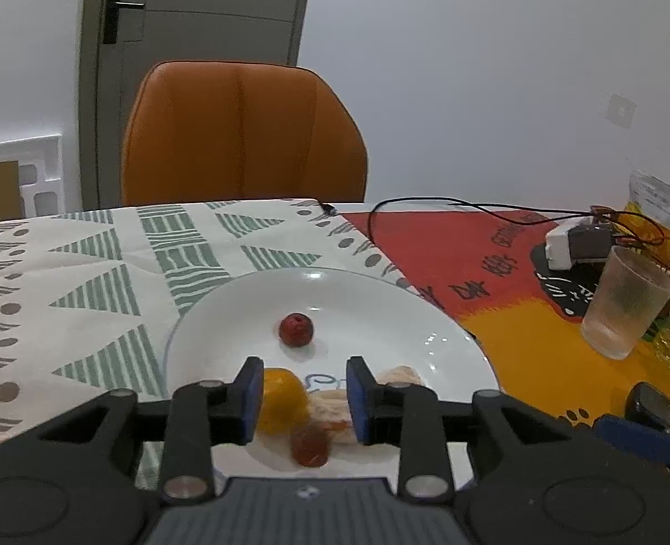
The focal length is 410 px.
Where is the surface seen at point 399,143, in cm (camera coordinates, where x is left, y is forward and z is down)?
(-19.1, 115.2, -37.6)

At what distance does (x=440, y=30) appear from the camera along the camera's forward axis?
0.920 m

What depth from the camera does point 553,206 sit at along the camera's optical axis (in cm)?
76.3

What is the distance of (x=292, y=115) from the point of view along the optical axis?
29.67 inches

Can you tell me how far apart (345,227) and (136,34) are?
134.4 cm

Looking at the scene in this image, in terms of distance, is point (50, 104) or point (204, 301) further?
point (50, 104)

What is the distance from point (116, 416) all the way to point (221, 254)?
31.5cm

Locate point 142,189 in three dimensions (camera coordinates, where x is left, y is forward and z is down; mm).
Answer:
(292, 571, -127)

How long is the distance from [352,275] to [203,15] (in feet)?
4.835

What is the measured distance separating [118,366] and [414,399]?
21.8 centimetres

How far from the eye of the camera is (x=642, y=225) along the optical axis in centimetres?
50.2

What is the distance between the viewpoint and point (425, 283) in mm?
429

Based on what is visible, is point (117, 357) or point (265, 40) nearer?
point (117, 357)

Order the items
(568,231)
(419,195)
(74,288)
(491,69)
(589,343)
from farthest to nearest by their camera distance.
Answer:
(419,195) > (491,69) > (568,231) > (589,343) > (74,288)

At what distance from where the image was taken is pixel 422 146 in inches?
42.40

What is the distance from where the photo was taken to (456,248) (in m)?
0.522

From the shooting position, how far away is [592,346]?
0.379m
